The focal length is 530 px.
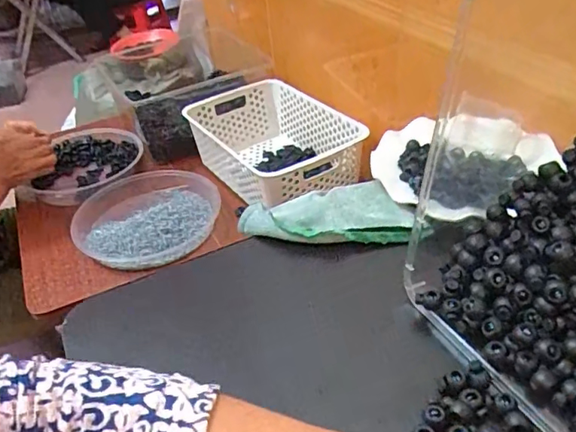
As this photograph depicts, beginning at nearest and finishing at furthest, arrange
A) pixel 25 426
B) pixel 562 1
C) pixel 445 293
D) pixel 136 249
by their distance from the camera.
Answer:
pixel 25 426 < pixel 445 293 < pixel 562 1 < pixel 136 249

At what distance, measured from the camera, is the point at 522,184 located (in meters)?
0.394

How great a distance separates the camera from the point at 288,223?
0.504 meters

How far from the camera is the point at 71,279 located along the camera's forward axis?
2.715 ft

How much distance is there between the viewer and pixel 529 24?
0.504 metres

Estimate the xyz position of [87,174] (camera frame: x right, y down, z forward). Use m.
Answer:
(-0.416, -0.087, 1.101)

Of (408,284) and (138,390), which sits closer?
(138,390)

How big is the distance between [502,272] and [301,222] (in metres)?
0.190

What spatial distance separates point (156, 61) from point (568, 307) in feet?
5.011

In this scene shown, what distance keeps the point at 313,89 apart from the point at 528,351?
36.18 inches

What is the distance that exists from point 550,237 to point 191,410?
0.860 ft

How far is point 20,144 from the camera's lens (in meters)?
1.033

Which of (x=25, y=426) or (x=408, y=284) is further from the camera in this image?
(x=408, y=284)

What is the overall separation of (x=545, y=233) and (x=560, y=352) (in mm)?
81

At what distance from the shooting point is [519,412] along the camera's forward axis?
1.076ft

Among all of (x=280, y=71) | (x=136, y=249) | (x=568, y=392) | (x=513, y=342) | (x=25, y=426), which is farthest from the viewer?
(x=280, y=71)

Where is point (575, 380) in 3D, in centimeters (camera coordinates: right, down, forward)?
(17.6, 10.1, 32.6)

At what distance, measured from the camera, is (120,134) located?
1173 millimetres

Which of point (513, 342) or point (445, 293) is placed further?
point (445, 293)

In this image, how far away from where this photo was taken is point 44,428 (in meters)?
0.273

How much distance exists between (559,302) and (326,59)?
853mm

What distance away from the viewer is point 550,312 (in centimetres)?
35.2

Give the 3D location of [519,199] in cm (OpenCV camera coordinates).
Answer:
(17.1, -1.2, 39.0)
